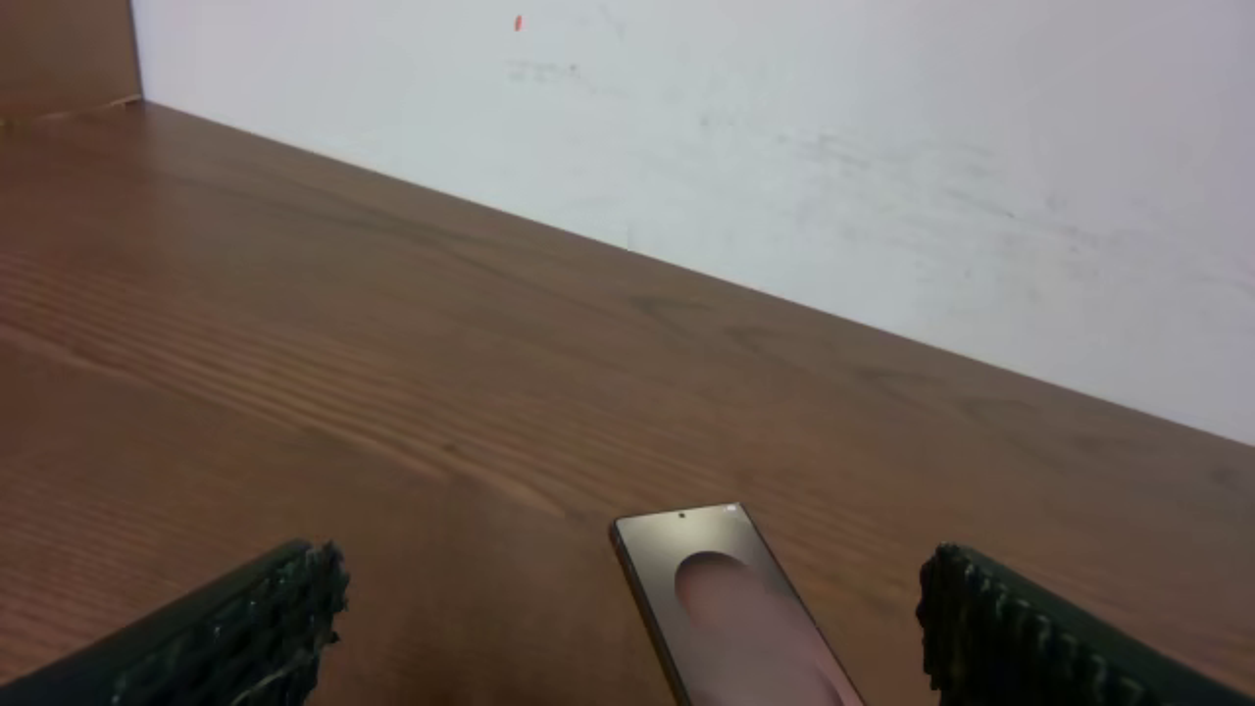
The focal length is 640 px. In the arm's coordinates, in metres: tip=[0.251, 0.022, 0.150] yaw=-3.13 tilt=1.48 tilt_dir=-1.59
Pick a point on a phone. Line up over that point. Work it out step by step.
Phone: at (742, 650)
Where the gripper would land: below the picture
Offset right in the picture ≈ 0.090 m
Offset up in the picture ≈ 0.100 m
Picture right, in the arm's axes = (cos(yaw), sin(yaw)) = (cos(-3.13), sin(-3.13)) = (-1.000, -0.012)
Picture up, in the arm's axes = (-sin(yaw), cos(yaw)) = (0.012, -1.000)
Move = offset right × picture right + offset up × picture up = 0.090 × (-1.000, -0.012) + 0.100 × (0.012, -1.000) = (-0.089, -0.101) m
Target = tip + move = (0.251, 0.022) + (-0.089, -0.101) = (0.162, -0.079) m
Length of the move = √((-0.089)² + (-0.101)²) = 0.135 m
Already lined up (within 0.02 m)? 0.135 ≥ 0.02, so no
